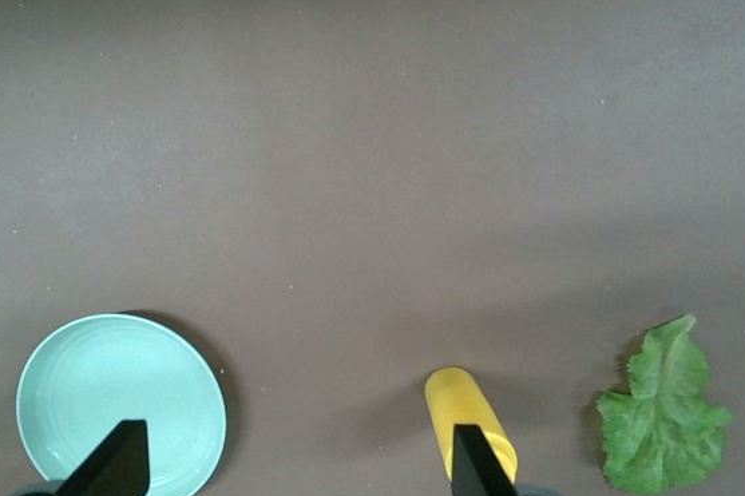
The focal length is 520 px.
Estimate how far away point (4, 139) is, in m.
0.476
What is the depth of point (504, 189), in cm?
45.7
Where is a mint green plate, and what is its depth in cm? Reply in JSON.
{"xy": [122, 392], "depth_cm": 49.3}
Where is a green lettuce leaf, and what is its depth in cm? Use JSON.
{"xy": [662, 412], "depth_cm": 46.3}
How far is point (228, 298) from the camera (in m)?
0.483
